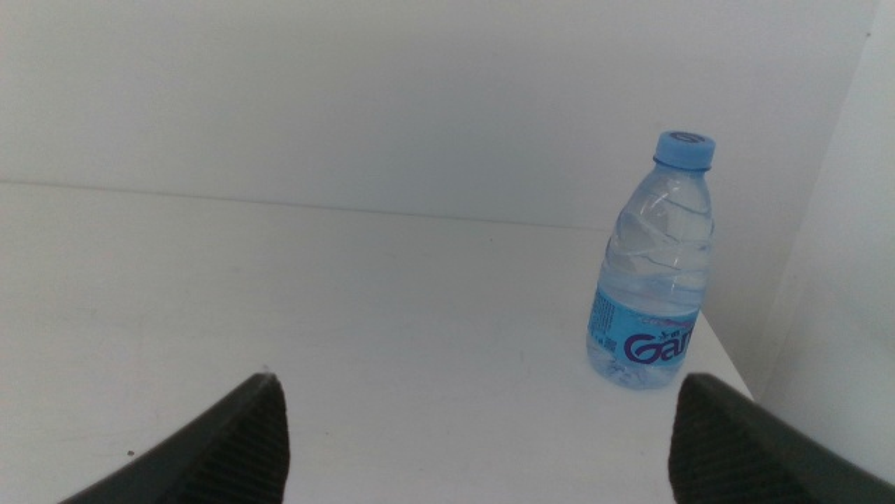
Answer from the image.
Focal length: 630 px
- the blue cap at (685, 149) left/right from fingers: Right: 5 inches
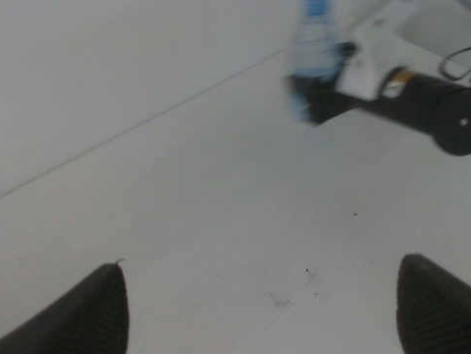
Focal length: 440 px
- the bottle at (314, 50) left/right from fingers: Right: 3 inches
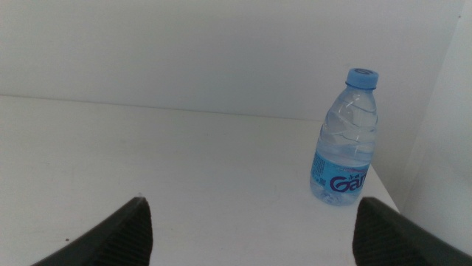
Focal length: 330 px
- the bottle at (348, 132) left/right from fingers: Right: 5 inches
